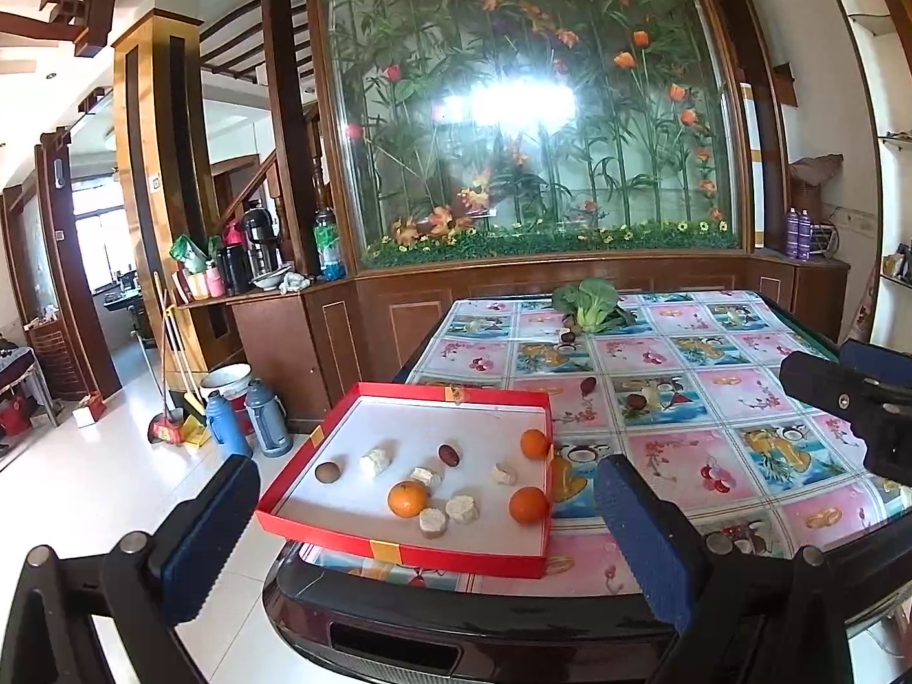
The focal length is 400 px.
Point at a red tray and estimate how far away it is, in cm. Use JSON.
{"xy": [404, 551], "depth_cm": 28.0}
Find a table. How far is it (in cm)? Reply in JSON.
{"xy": [581, 618], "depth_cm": 21.6}
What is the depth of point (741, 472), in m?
0.301
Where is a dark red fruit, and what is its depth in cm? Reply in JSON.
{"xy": [449, 453], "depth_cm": 40.1}
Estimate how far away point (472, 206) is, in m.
1.534
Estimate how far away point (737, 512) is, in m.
0.258
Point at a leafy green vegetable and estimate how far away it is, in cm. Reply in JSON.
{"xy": [588, 305], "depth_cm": 68.5}
